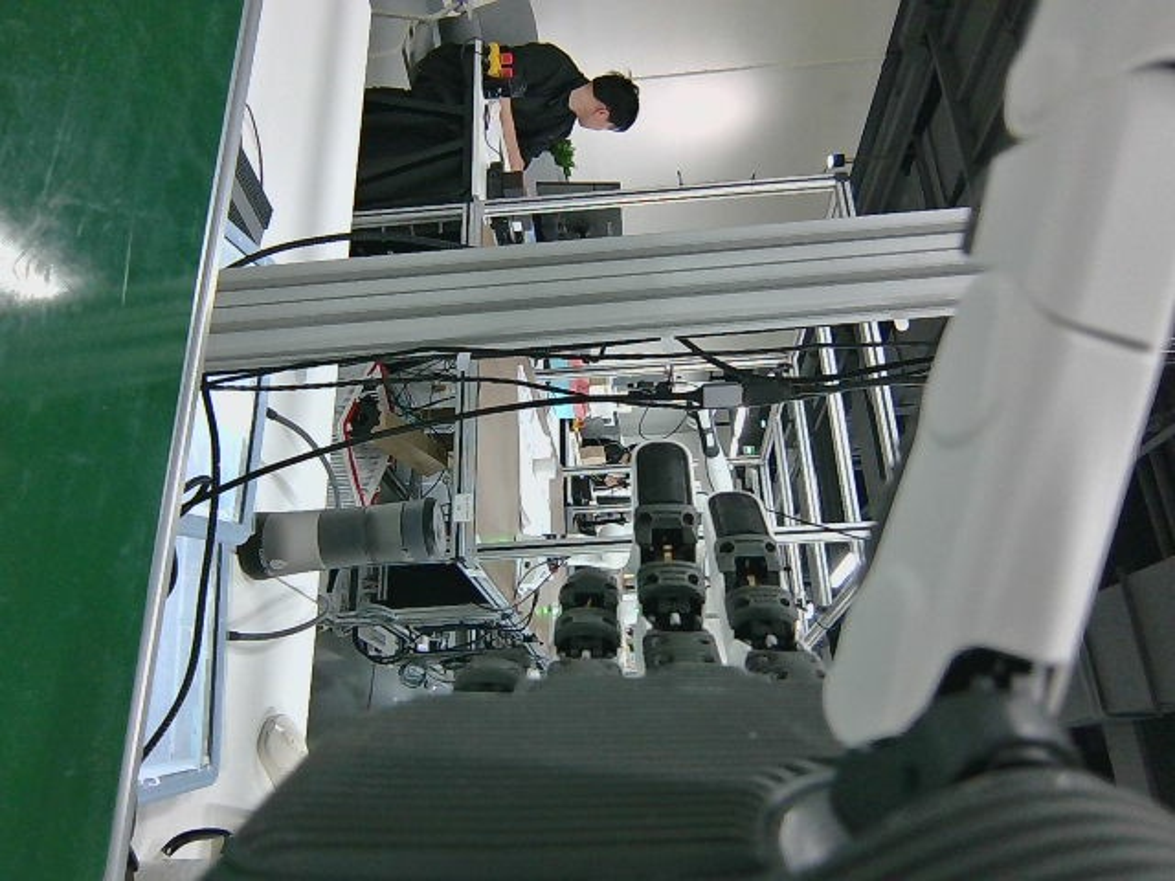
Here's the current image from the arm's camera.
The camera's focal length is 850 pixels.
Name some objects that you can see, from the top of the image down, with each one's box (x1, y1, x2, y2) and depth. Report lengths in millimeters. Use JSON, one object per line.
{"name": "aluminum profile frame", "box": [207, 211, 979, 371], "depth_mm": 504}
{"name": "gray black cylinder", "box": [237, 497, 444, 580], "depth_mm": 951}

